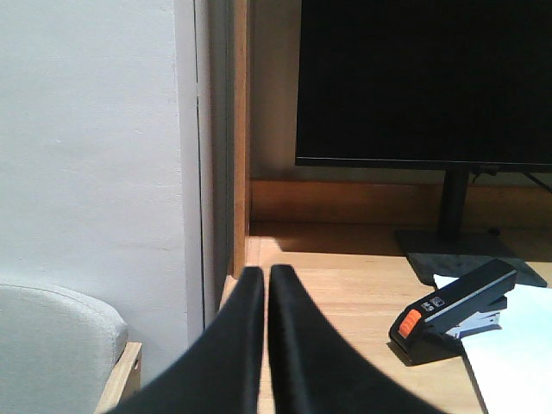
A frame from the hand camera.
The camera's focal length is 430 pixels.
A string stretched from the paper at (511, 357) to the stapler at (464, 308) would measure 66mm.
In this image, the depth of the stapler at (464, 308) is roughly 452mm.
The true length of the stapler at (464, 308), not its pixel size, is 142mm.
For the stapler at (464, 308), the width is 59mm.
